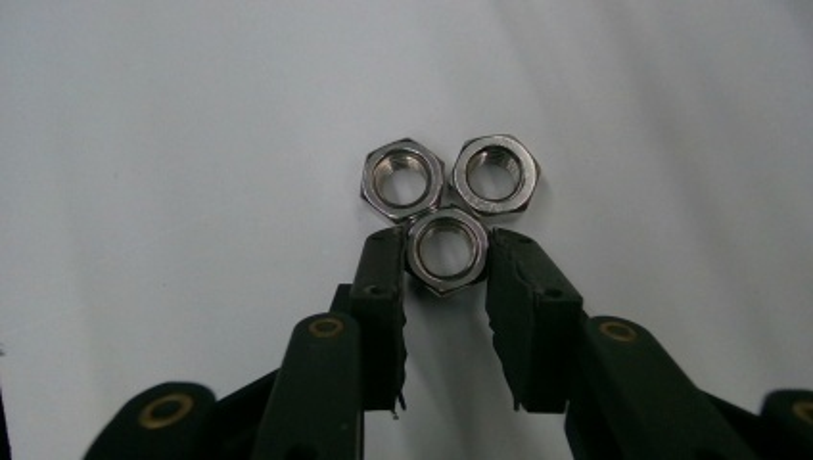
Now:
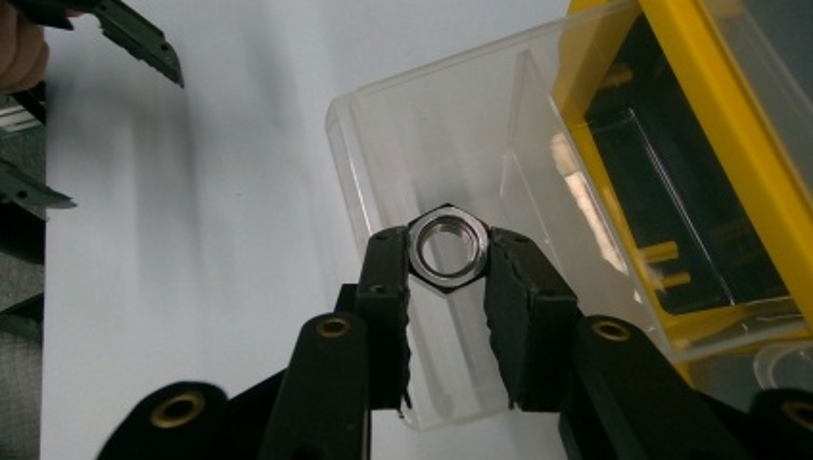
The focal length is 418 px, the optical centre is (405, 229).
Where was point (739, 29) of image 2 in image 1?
out of view
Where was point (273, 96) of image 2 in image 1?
out of view
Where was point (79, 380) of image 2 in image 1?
[20, 59]
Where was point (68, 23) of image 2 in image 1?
moved
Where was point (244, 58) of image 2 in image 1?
out of view
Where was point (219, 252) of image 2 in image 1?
out of view
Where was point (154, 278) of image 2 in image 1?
out of view
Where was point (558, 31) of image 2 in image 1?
out of view
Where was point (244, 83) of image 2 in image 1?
out of view
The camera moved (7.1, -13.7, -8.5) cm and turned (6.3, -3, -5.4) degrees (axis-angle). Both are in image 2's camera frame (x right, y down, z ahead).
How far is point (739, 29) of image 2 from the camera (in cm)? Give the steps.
In image 1: out of view, so can't triangulate
Estimated depth ≈ 11.9 cm
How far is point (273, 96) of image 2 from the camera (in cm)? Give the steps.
In image 1: out of view, so can't triangulate
Estimated depth ≈ 28.1 cm
